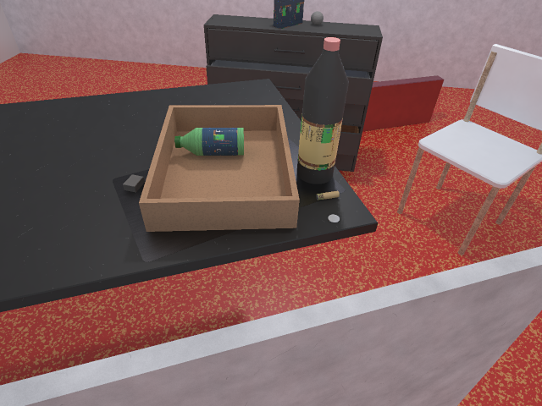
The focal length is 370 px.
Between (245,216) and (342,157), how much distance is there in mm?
1698

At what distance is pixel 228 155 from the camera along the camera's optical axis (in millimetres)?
931

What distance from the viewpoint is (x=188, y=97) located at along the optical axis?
120.0 cm

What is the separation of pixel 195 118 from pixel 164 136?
0.533 ft

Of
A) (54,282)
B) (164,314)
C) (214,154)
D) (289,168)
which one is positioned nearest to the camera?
(54,282)

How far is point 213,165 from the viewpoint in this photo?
91.3cm

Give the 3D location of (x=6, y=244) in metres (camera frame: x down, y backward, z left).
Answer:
(0.079, -0.703, 0.499)

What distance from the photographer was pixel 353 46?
74.50 inches

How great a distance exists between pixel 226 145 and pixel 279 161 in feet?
0.455

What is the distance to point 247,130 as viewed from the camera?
3.425 ft

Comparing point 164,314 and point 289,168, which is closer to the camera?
point 289,168

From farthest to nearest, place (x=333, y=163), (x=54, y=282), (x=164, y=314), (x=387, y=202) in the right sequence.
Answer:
(x=387, y=202), (x=164, y=314), (x=333, y=163), (x=54, y=282)

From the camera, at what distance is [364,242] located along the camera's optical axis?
6.310ft

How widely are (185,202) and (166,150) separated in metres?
0.244

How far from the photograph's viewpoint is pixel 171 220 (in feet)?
2.374

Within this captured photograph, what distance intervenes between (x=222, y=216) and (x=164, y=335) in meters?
0.981

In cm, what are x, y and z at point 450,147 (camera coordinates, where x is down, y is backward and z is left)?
(-26.5, -177.9, -85.9)

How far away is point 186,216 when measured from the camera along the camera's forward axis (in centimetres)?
71.9

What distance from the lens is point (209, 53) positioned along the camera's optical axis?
2010mm

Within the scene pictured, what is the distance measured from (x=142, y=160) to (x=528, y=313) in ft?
2.710

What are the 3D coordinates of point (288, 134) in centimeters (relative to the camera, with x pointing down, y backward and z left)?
(-19.3, -104.4, -4.9)
